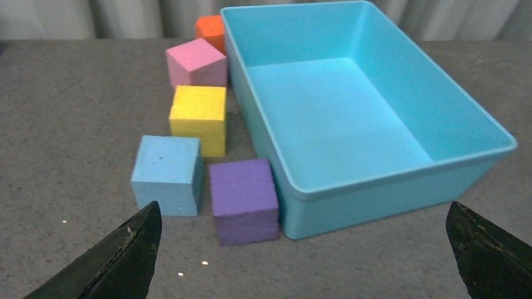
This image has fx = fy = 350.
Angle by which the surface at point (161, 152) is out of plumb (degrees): 89
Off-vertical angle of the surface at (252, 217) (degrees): 1
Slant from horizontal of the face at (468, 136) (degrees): 90
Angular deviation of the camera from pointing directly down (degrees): 43
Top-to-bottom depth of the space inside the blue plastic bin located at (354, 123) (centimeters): 10.1
